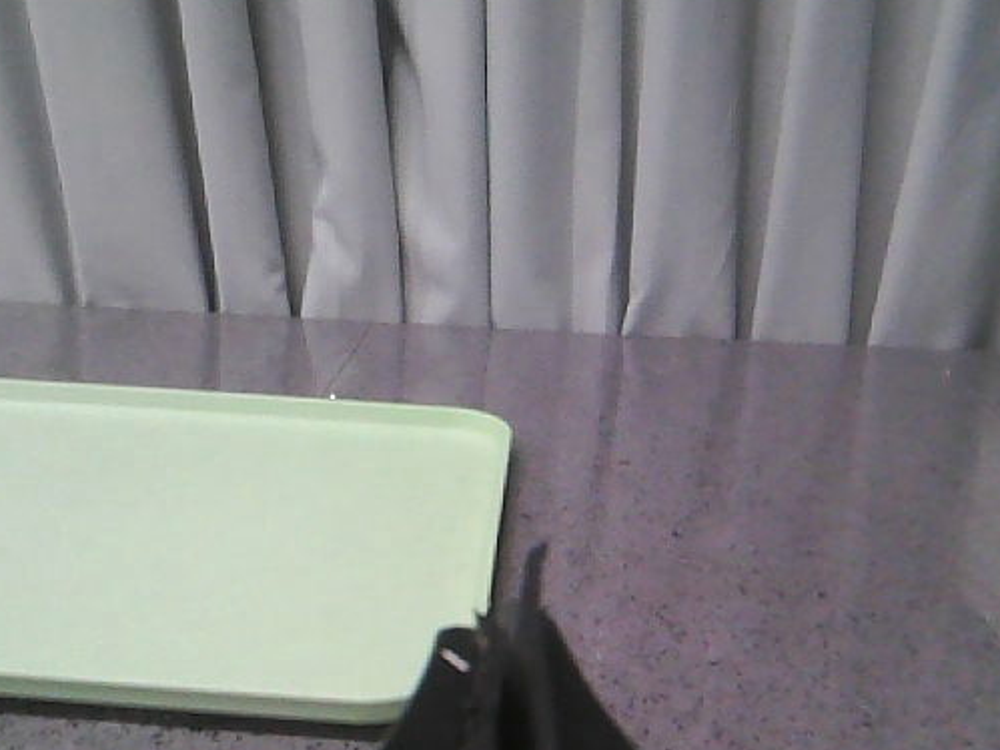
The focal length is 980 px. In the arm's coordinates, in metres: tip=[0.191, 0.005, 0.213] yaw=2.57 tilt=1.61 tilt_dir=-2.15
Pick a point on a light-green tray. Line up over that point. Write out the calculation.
Light-green tray: at (75, 542)
Going straight down, the gripper lands: below the image
Error right in the image ≈ -0.162 m
Error up in the image ≈ 0.250 m
Image right, in the arm's axes = (cos(yaw), sin(yaw)) = (cos(2.57), sin(2.57)) = (-0.841, 0.541)
Image up, in the arm's axes = (-sin(yaw), cos(yaw)) = (-0.541, -0.841)
Move = error right * image right + error up * image up = -0.162 * (-0.841, 0.541) + 0.250 * (-0.541, -0.841) = (0.001, -0.298) m
Goal = tip + move = (0.191, 0.005) + (0.001, -0.298) = (0.192, -0.293) m
Distance to move = sqrt(0.001^2 + (-0.298)^2) = 0.298 m
Lined up to begin with (within 0.02 m)? 0.298 >= 0.02, so no
